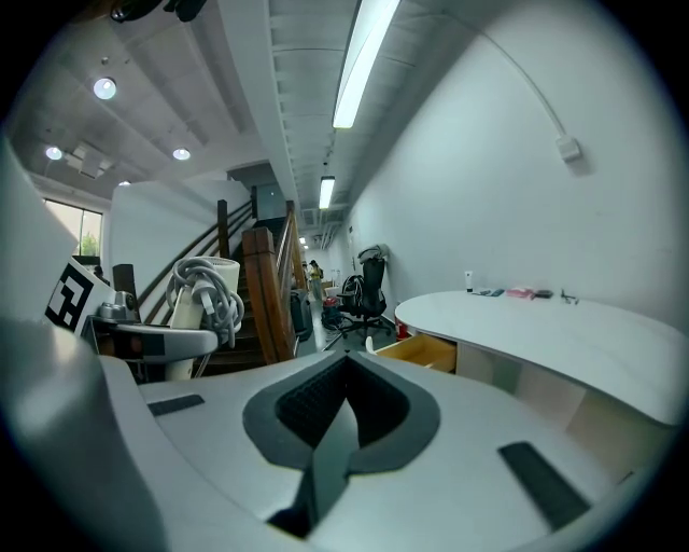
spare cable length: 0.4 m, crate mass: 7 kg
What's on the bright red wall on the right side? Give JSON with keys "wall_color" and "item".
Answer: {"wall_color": "white, not red", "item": "a small white box with a cable or conduit running up from it"}
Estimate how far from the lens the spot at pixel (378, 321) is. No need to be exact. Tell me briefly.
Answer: Approximately 2.2 metres.
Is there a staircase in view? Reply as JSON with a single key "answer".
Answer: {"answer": "yes"}
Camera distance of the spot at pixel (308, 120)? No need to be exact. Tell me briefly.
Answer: That's 1.3 metres.
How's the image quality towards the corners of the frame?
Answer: The corners go black from the round fisheye vignette.
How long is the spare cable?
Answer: The spare cable is 0.4 m long.
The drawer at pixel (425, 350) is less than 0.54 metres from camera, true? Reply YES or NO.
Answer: NO.
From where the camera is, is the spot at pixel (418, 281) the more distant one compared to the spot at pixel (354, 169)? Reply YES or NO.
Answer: NO.
